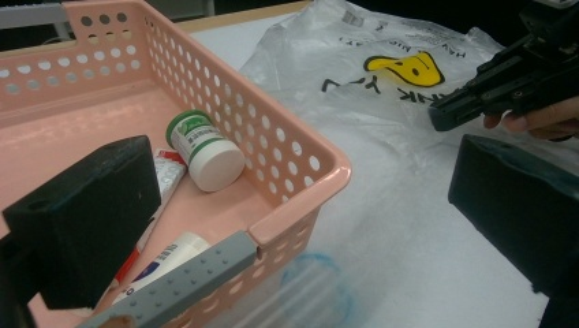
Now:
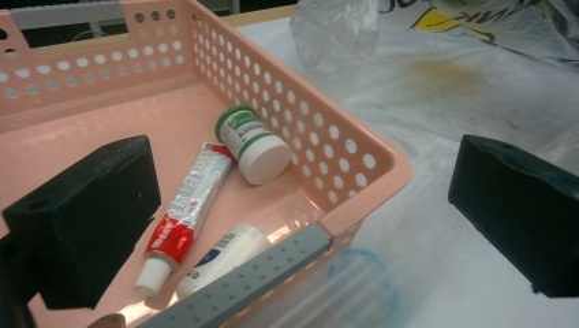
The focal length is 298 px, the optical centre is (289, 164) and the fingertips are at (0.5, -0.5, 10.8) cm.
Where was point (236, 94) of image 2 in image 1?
[191, 99]
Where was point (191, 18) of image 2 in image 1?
[144, 22]
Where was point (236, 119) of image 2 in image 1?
[186, 124]
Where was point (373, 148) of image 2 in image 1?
[316, 149]
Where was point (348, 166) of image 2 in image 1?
[296, 168]
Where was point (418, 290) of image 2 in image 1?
[373, 292]
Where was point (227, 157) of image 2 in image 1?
[179, 164]
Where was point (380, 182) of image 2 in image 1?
[319, 184]
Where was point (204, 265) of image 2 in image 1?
[140, 280]
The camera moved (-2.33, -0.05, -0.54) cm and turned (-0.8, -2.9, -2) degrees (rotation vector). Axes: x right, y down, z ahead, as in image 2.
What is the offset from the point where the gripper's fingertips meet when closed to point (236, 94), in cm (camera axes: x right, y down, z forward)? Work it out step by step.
Match in image 1: (191, 99)
Lens distortion: small
Without the rotation = (191, 99) rotated by (0.8, 2.9, 2) degrees = (210, 93)
Shift in x = 210 - 236 = -26 px
Pixels from centre = 210 - 289 = -79 px
Depth = (focal length * move right - pixels from centre * move ahead) / shift = (298 * (-2.33) - (-79) * (-0.54)) / (-26) = (-694.34 - 42.66) / (-26) = -737 / (-26) = 28.3 cm
Right of the camera = (x - centre x) * depth / focal length = (236 - 289) * 28.3 / 298 = -5.0 cm
Down from the camera = (y - centre y) * depth / focal length = (94 - 164) * 28.3 / 298 = -6.6 cm
Offset = (right, down, depth) - fingertips = (-5.0, -6.6, 28.3) - (0.5, -0.5, 10.8) = (-5.5, -6.1, 17.5) cm
Would the fingertips close on that exact spot? no
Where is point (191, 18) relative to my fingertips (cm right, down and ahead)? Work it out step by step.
Match in image 1: (144, 22)
Lens distortion: small
Without the rotation = (144, 22) rotated by (0.8, 2.9, 2) degrees = (166, 15)
Shift in x = 166 - 191 = -25 px
Pixels from centre = 166 - 289 = -123 px
Depth = (focal length * move right - pixels from centre * move ahead) / shift = (298 * (-2.33) - (-123) * (-0.54)) / (-25) = (-694.34 - 66.42) / (-25) = -760.76 / (-25) = 30.4 cm
Right of the camera ≈ -10.1 cm
Down from the camera ≈ -15.1 cm
Offset = (right, down, depth) - fingertips = (-10.1, -15.1, 30.4) - (0.5, -0.5, 10.8) = (-10.6, -14.6, 19.6) cm
Would the fingertips close on that exact spot? no
